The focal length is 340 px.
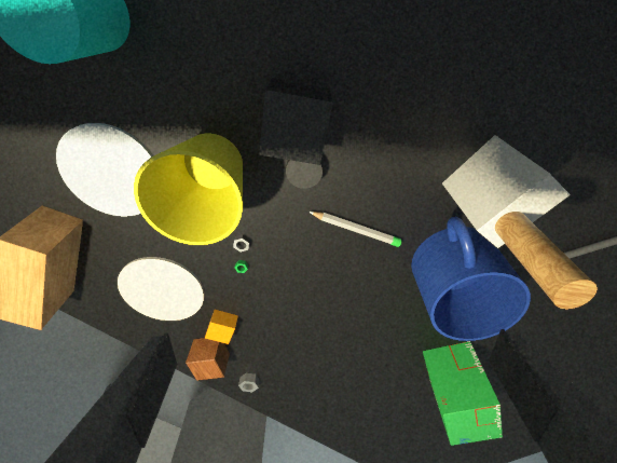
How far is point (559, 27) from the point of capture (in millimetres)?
261

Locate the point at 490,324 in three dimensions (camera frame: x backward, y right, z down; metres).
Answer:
(-0.352, 0.190, 0.097)

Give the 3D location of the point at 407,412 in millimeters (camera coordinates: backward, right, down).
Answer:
(-564, 165, 303)

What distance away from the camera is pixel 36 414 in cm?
201.2

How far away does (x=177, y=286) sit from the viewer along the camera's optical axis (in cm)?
40.5

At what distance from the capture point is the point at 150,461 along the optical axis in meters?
1.860

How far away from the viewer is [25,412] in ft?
6.558

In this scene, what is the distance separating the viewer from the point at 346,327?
0.449m

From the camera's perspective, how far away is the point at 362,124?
11.90 inches

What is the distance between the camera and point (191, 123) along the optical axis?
0.303 meters

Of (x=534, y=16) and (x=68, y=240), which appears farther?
(x=68, y=240)

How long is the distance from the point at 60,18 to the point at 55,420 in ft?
8.592

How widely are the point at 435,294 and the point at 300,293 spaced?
0.530ft

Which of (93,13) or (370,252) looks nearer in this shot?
(93,13)

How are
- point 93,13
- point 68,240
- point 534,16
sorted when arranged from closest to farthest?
1. point 93,13
2. point 534,16
3. point 68,240

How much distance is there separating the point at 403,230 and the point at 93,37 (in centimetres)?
30.7

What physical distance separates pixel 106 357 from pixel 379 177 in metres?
1.885

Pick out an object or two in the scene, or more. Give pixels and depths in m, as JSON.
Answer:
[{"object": "cap", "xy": [303, 174], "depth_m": 0.310}, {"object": "box", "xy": [502, 187], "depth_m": 0.265}, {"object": "nut", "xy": [238, 245], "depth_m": 0.372}, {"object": "cup", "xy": [192, 190], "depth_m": 0.320}, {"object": "mug", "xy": [472, 297], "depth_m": 0.386}, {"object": "cylinder", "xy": [545, 261], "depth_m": 0.207}]
